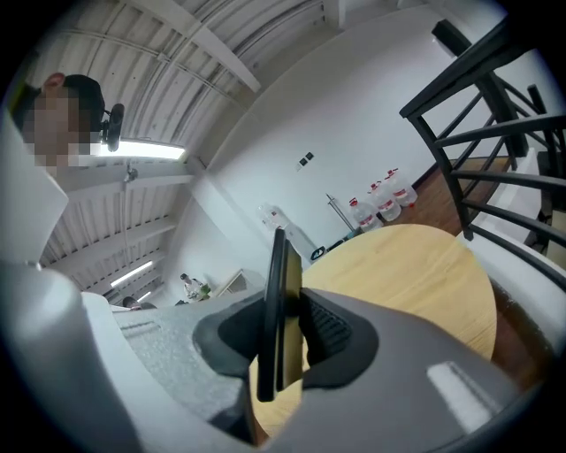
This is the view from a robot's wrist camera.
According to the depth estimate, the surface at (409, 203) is 1.30 m from the camera.
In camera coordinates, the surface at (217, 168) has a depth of 2.01 m.
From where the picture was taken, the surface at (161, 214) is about 2.40 m away.
